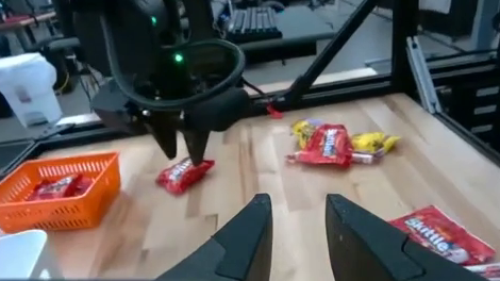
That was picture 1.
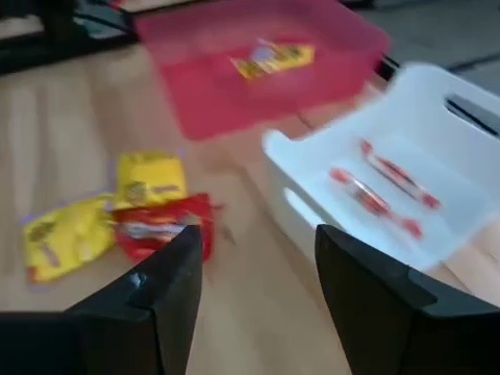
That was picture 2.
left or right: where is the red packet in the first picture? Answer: right
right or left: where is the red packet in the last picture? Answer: left
